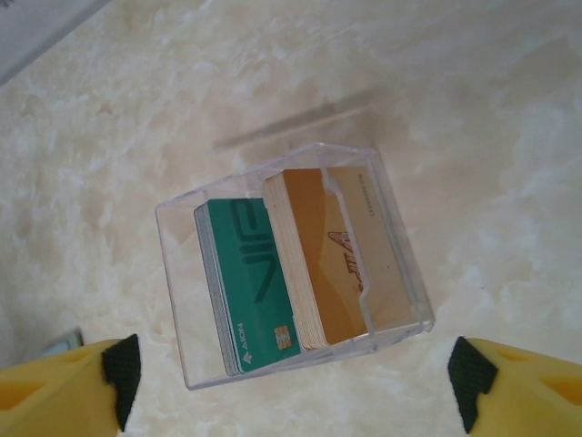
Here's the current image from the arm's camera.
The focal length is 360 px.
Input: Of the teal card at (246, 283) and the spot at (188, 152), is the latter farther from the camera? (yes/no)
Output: yes
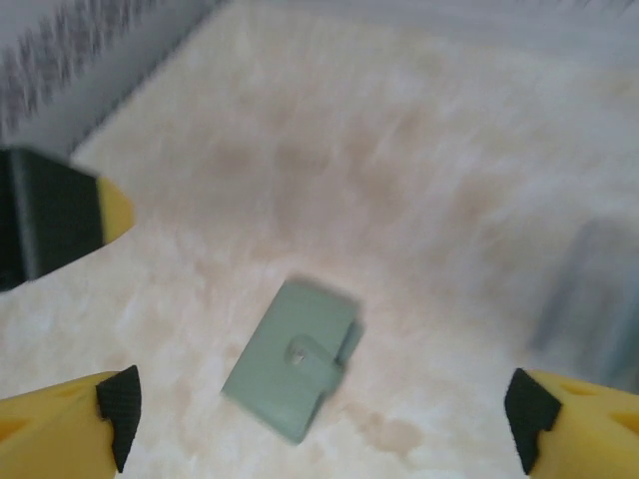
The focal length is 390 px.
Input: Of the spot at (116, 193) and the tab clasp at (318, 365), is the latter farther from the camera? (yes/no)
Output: yes
